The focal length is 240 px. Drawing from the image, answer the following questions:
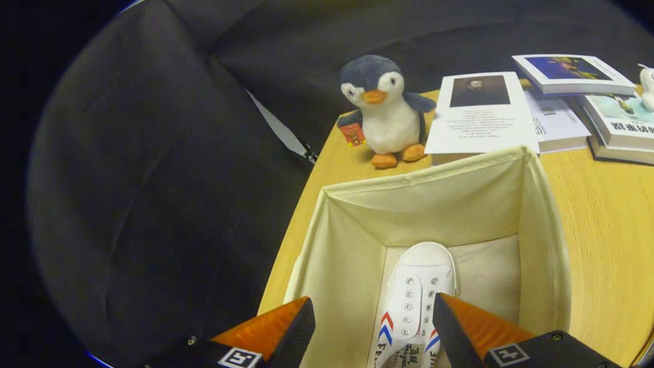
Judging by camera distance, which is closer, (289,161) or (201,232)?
(201,232)

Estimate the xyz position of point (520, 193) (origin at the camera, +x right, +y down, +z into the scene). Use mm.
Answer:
(167, 4, 158)

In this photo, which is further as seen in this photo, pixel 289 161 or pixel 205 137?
pixel 289 161

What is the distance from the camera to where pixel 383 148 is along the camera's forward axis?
413 millimetres

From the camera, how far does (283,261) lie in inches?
18.72

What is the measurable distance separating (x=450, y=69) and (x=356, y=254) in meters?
0.615

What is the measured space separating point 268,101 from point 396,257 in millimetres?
812

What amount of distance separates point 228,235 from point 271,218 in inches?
7.13

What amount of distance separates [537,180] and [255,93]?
0.930 metres

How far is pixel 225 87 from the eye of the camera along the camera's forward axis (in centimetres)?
75.2

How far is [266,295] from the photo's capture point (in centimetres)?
44.6

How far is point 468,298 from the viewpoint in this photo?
0.707 ft

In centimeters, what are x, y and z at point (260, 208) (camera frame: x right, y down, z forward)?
(-24.2, 9.7, 83.1)

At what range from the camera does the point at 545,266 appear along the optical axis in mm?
99

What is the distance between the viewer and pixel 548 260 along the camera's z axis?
9.1cm

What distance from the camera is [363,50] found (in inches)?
22.89

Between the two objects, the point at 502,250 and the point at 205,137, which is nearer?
the point at 502,250

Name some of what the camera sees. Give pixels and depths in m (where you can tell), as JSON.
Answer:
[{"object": "box", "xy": [539, 229], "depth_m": 0.114}, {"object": "counter", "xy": [615, 221]}]
